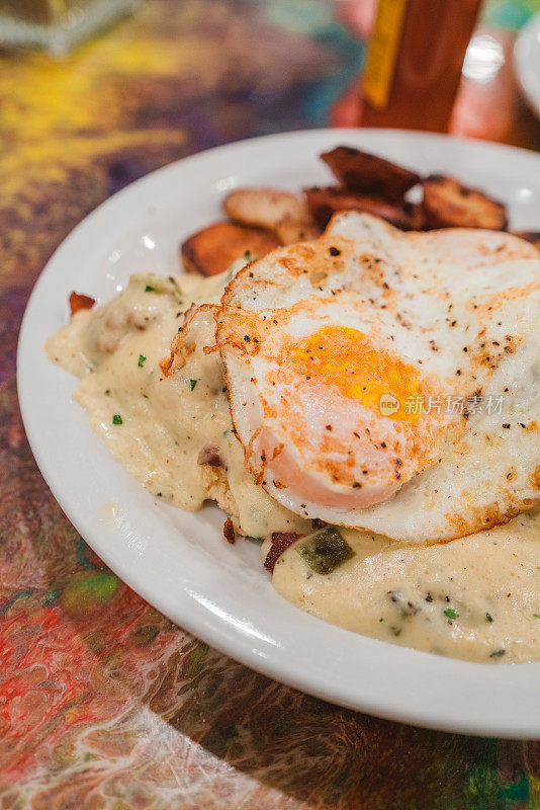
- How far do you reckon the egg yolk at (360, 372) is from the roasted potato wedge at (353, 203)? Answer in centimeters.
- 12.1cm
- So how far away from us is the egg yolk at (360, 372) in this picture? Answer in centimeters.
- 34.0cm
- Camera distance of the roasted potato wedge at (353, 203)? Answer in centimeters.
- 43.0cm
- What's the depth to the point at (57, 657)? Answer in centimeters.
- 34.1cm
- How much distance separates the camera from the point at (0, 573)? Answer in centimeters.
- 36.3cm
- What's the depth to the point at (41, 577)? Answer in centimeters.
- 36.3cm
